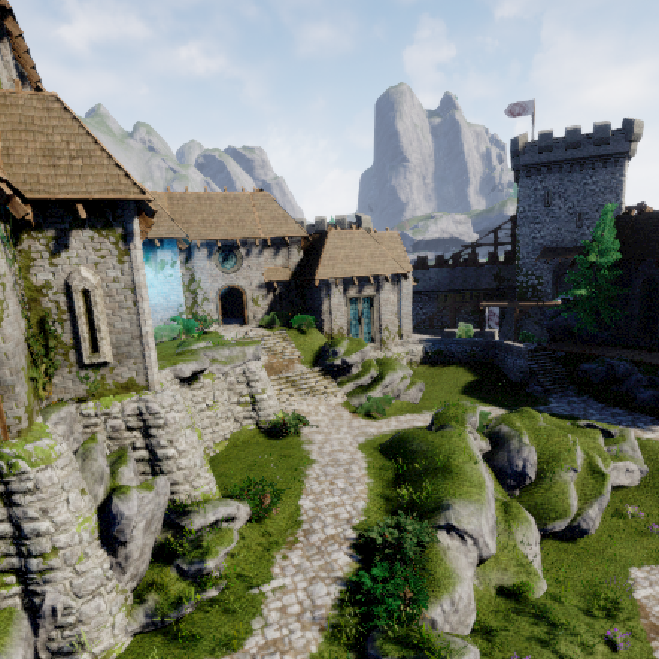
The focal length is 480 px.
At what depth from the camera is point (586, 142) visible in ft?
163

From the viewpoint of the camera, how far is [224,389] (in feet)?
71.2

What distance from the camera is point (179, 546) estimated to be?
1292 cm

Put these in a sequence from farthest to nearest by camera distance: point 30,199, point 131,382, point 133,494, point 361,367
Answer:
point 361,367 > point 131,382 > point 30,199 > point 133,494

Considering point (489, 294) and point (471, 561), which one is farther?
point (489, 294)

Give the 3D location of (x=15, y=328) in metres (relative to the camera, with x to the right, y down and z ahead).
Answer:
(-7.58, 0.03, 11.49)

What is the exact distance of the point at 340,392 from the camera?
27337 millimetres

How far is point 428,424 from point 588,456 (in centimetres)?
730

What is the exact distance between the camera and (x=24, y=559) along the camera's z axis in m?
10.1

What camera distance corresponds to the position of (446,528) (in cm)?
1404

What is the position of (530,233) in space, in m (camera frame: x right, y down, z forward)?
(21.72, -10.15, 52.95)

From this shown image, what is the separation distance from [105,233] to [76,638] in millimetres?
10353

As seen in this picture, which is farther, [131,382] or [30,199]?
[131,382]

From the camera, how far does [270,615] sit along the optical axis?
11.6 meters

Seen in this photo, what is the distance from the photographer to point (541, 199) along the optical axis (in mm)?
52106

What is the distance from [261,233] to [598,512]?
25560 millimetres

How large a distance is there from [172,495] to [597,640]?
12694mm

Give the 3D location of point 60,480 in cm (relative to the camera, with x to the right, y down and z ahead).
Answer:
(-613, 348, 1056)

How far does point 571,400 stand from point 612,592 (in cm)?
1537

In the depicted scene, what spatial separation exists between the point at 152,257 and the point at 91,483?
62.2 ft

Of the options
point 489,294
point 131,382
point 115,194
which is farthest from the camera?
point 489,294

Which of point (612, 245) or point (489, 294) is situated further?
point (489, 294)

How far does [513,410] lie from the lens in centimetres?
2463
